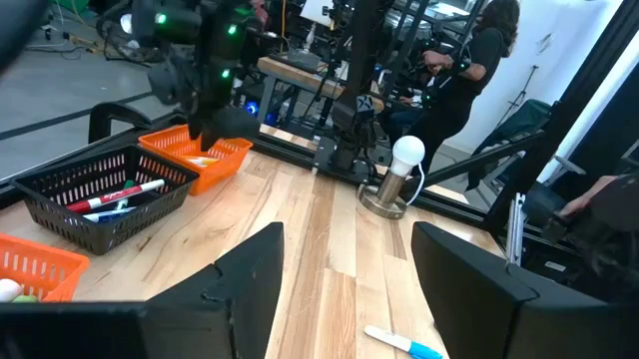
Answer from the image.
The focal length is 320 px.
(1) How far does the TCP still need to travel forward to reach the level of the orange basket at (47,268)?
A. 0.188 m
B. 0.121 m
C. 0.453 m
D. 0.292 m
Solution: B. 0.121 m
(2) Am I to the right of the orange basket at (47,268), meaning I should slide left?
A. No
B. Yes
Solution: B. Yes
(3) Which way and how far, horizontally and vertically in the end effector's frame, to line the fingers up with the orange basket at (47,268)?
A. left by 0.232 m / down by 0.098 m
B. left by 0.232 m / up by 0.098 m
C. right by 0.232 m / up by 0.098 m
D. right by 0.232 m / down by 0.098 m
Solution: A. left by 0.232 m / down by 0.098 m
